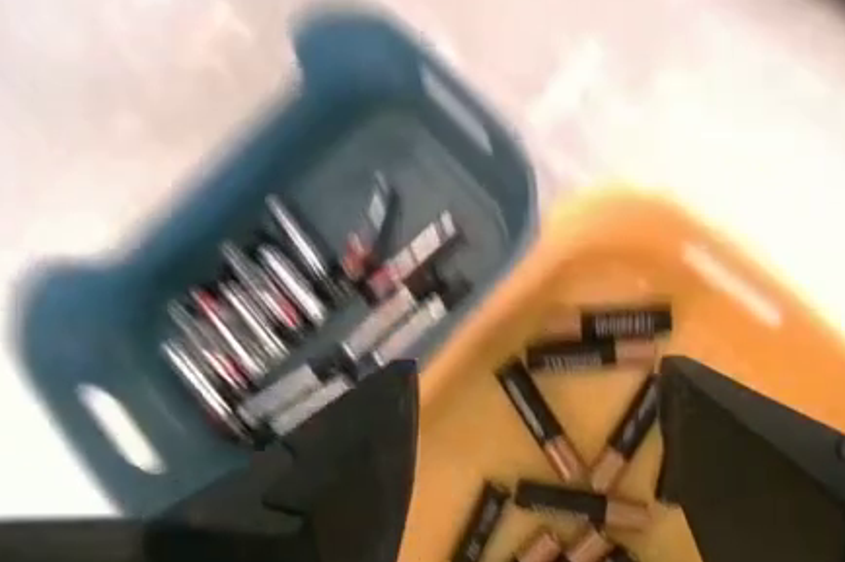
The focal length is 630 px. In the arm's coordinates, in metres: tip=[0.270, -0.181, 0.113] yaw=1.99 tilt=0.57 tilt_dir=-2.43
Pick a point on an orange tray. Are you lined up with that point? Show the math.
Orange tray: pixel (624, 249)
Going straight down, the gripper lands at: (572, 397)
Gap right in the picture ~ 0.019 m
Gap up in the picture ~ 0.046 m
Picture right, in the arm's axes = (cos(yaw), sin(yaw)) = (cos(1.99), sin(1.99)) = (-0.407, 0.913)
Picture up, in the arm's axes = (-sin(yaw), cos(yaw)) = (-0.913, -0.407)
Move = gap right * picture right + gap up * picture up = 0.019 * (-0.407, 0.913) + 0.046 * (-0.913, -0.407) = (-0.050, -0.001) m
Target = tip + move = (0.270, -0.181) + (-0.050, -0.001) = (0.220, -0.182) m
Length of the move = sqrt((-0.050)**2 + (-0.001)**2) = 0.050 m
Lined up (within 0.02 m)? 0.050 >= 0.02, so no
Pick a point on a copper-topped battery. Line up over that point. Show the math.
Copper-topped battery: pixel (514, 378)
Going straight down, the gripper lands at: (572, 397)
Gap right in the picture ~ -0.019 m
Gap up in the picture ~ 0.007 m
Picture right, in the arm's axes = (cos(yaw), sin(yaw)) = (cos(1.99), sin(1.99)) = (-0.407, 0.913)
Picture up, in the arm's axes = (-sin(yaw), cos(yaw)) = (-0.913, -0.407)
Move = gap right * picture right + gap up * picture up = -0.019 * (-0.407, 0.913) + 0.007 * (-0.913, -0.407) = (0.001, -0.020) m
Target = tip + move = (0.270, -0.181) + (0.001, -0.020) = (0.271, -0.201) m
Length of the move = sqrt(0.001**2 + (-0.020)**2) = 0.02002 m
Lined up to begin with (within 0.02 m)? 0.02002 >= 0.02, so no
